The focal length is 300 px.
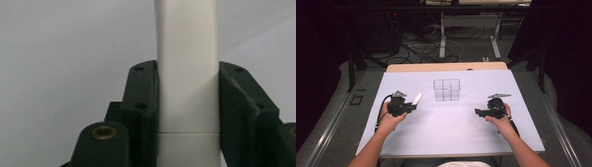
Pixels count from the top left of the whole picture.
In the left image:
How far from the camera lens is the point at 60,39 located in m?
0.186

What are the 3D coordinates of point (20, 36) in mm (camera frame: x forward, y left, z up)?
(184, 76, 28)

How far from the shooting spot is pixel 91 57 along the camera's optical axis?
0.599 ft

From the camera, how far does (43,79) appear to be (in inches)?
6.82

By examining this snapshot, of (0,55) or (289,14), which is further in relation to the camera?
(289,14)

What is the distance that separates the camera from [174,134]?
8.4cm

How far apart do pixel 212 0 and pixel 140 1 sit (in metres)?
0.127

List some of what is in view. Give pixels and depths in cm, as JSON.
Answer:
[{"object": "smooth white tube", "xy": [186, 57], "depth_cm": 8.3}]

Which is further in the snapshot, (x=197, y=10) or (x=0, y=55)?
(x=0, y=55)

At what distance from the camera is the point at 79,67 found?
17.9 cm

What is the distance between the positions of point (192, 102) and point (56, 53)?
121mm

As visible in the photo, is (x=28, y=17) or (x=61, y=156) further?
(x=28, y=17)

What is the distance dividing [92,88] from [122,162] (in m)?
0.116

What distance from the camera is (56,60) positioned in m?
0.180

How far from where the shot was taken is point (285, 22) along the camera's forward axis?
8.34 inches

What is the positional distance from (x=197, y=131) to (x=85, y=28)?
0.425 feet

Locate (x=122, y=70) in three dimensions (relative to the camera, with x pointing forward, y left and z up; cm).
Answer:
(18.2, 1.5, 0.8)

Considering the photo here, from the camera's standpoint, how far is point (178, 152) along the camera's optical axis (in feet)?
0.277
